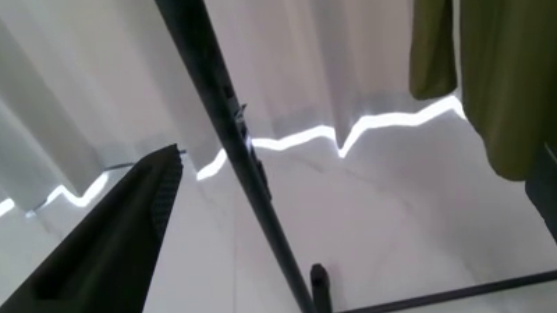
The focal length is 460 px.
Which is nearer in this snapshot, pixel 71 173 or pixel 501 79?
pixel 501 79

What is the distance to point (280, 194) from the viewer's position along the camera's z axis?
1.23 meters

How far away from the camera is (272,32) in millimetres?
1153

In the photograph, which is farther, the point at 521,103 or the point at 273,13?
the point at 273,13

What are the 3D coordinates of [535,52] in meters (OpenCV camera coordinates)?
(0.264, -0.108, 0.450)

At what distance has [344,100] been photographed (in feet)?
4.18

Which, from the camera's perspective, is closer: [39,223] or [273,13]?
[273,13]

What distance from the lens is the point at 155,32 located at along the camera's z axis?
1128 millimetres

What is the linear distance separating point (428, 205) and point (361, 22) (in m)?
0.49

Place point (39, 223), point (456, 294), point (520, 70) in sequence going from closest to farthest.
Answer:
point (520, 70), point (456, 294), point (39, 223)

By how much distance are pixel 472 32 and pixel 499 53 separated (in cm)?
4.8

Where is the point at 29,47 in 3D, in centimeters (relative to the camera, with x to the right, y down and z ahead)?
(-60.8, -26.6, 117.8)

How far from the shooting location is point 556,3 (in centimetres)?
41.6

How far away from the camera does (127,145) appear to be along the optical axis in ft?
4.54

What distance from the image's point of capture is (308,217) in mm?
1144

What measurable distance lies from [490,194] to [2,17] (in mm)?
1232

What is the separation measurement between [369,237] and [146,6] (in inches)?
29.40

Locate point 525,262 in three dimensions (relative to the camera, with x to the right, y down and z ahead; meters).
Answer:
(0.517, 0.223, 0.905)

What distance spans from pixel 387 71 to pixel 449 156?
29.8 cm

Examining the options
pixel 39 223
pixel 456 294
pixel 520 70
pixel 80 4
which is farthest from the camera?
pixel 39 223

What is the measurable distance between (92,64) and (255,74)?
1.343 ft

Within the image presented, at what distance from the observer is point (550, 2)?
417 millimetres

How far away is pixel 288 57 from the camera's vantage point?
3.948 ft
